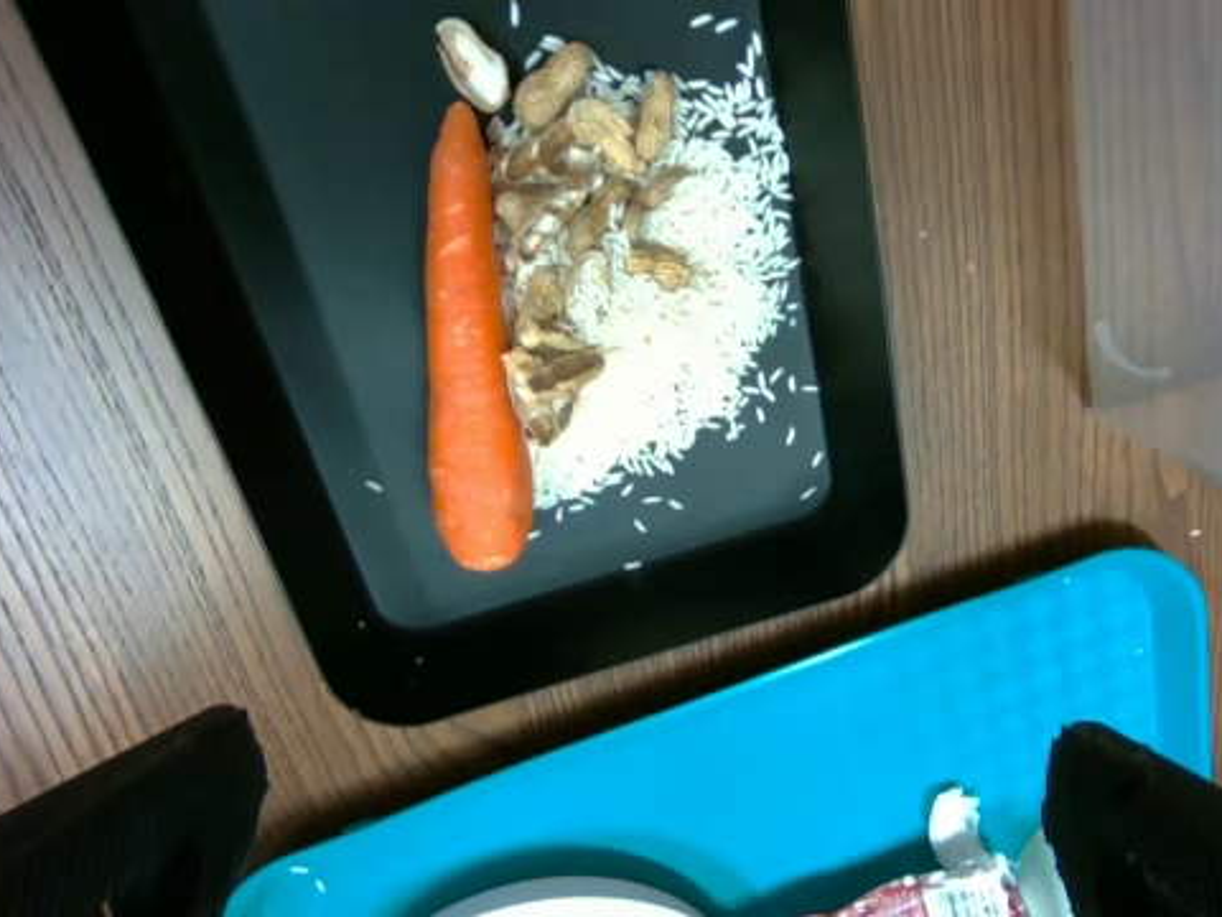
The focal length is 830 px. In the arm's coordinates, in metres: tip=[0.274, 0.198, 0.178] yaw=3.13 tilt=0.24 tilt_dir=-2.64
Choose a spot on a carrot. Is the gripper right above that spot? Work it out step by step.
Carrot: pixel (477, 436)
Where the gripper would land: (538, 398)
Offset right in the picture ~ -0.019 m
Offset up in the picture ~ -0.011 m
Picture right, in the arm's axes = (cos(yaw), sin(yaw)) = (cos(3.13), sin(3.13)) = (-1.000, 0.012)
Picture up, in the arm's axes = (-sin(yaw), cos(yaw)) = (-0.012, -1.000)
Move = offset right * picture right + offset up * picture up = -0.019 * (-1.000, 0.012) + (-0.011) * (-0.012, -1.000) = (0.019, 0.011) m
New position = tip + move = (0.274, 0.198) + (0.019, 0.011) = (0.293, 0.209) m
Distance to move = sqrt(0.019**2 + 0.011**2) = 0.022 m
Lined up (within 0.02 m)? 0.022 >= 0.02, so no
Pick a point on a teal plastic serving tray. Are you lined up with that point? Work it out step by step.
Teal plastic serving tray: pixel (742, 803)
Where the gripper would land: (538, 398)
Offset right in the picture ~ 0.079 m
Offset up in the picture ~ -0.186 m
Picture right, in the arm's axes = (cos(yaw), sin(yaw)) = (cos(3.13), sin(3.13)) = (-1.000, 0.012)
Picture up, in the arm's axes = (-sin(yaw), cos(yaw)) = (-0.012, -1.000)
Move = offset right * picture right + offset up * picture up = 0.079 * (-1.000, 0.012) + (-0.186) * (-0.012, -1.000) = (-0.077, 0.187) m
New position = tip + move = (0.274, 0.198) + (-0.077, 0.187) = (0.197, 0.385) m
Distance to move = sqrt((-0.077)**2 + 0.187**2) = 0.202 m
Lined up (within 0.02 m)? 0.202 >= 0.02, so no
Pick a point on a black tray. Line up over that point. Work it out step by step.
Black tray: pixel (255, 105)
Where the gripper would land: (538, 398)
Offset right in the picture ~ -0.073 m
Offset up in the picture ~ 0.079 m
Picture right, in the arm's axes = (cos(yaw), sin(yaw)) = (cos(3.13), sin(3.13)) = (-1.000, 0.012)
Picture up, in the arm's axes = (-sin(yaw), cos(yaw)) = (-0.012, -1.000)
Move = offset right * picture right + offset up * picture up = -0.073 * (-1.000, 0.012) + 0.079 * (-0.012, -1.000) = (0.072, -0.080) m
New position = tip + move = (0.274, 0.198) + (0.072, -0.080) = (0.346, 0.118) m
Distance to move = sqrt(0.072**2 + (-0.080)**2) = 0.108 m
Lined up to begin with (within 0.02 m)? 0.108 >= 0.02, so no
